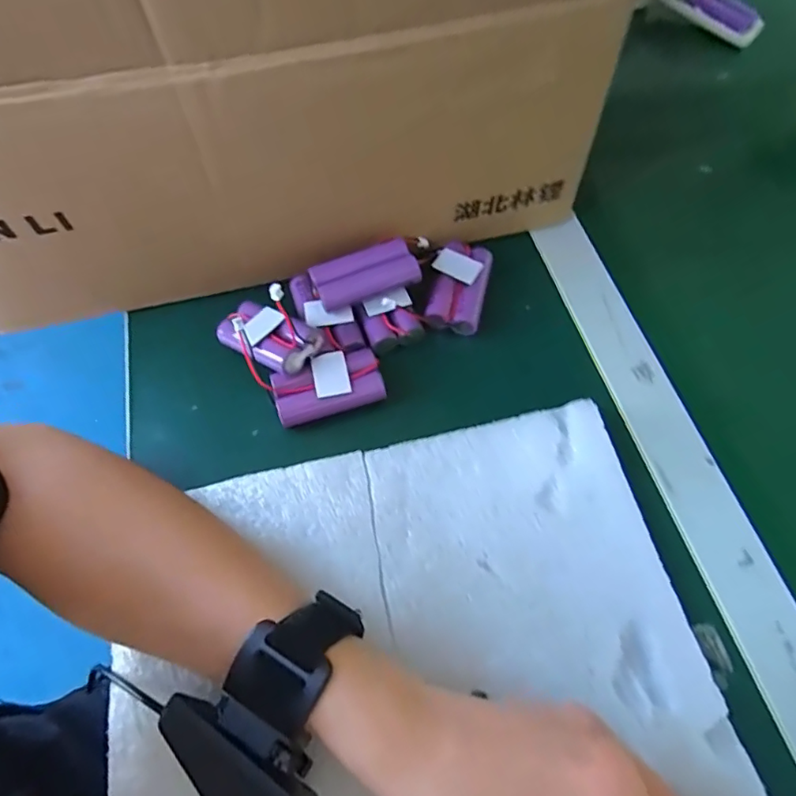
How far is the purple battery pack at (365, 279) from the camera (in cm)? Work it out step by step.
Edge pixels: (316, 291), (415, 257)
True size ≈ 6.9 cm
Size in pixels = √((415 − 316)² + (291 − 257)²) = 105 px
Focal length ≈ 550 px
Depth = focal length × true size ÷ size in pixels = 550 × 6.9 ÷ 105 = 36.1 cm
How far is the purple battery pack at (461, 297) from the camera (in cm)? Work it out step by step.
Edge pixels: (478, 246), (456, 334)
True size ≈ 6.2 cm
Size in pixels = √((478 − 456)² + (334 − 246)²) = 91 px
Depth = focal length × true size ÷ size in pixels = 550 × 6.2 ÷ 91 = 37.5 cm
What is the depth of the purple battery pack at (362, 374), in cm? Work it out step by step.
Edge pixels: (275, 402), (380, 372)
True size ≈ 6.8 cm
Size in pixels = √((380 − 275)² + (402 − 372)²) = 109 px
Depth = focal length × true size ÷ size in pixels = 550 × 6.8 ÷ 109 = 34.3 cm
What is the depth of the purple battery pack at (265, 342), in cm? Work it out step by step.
Edge pixels: (228, 315), (311, 357)
True size ≈ 5.9 cm
Size in pixels = √((311 − 228)² + (357 − 315)²) = 93 px
Depth = focal length × true size ÷ size in pixels = 550 × 5.9 ÷ 93 = 34.9 cm
